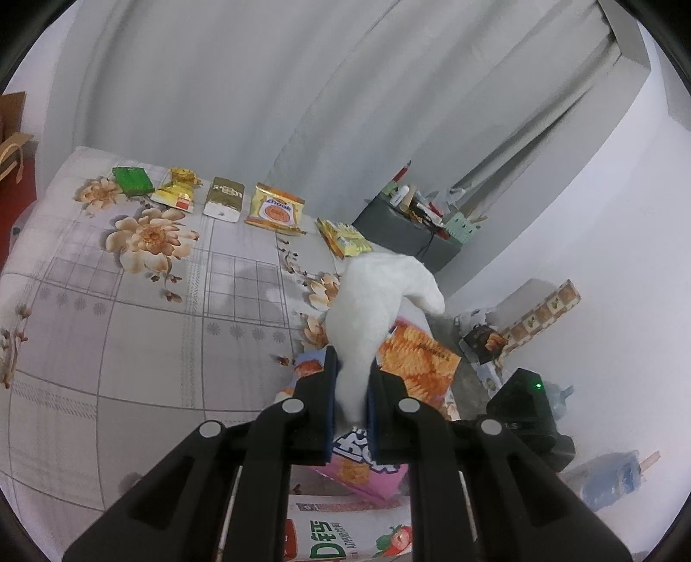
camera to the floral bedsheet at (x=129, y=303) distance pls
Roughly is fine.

Maybe 20cm.

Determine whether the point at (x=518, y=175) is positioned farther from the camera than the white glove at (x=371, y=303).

Yes.

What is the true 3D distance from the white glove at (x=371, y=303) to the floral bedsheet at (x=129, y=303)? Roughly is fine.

Close to 24cm.

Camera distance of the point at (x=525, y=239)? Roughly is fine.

120cm from the camera.

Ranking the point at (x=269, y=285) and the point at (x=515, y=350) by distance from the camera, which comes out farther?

The point at (x=515, y=350).

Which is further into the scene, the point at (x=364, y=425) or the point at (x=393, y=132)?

The farther one is the point at (x=393, y=132).

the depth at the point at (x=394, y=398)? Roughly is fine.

9cm.

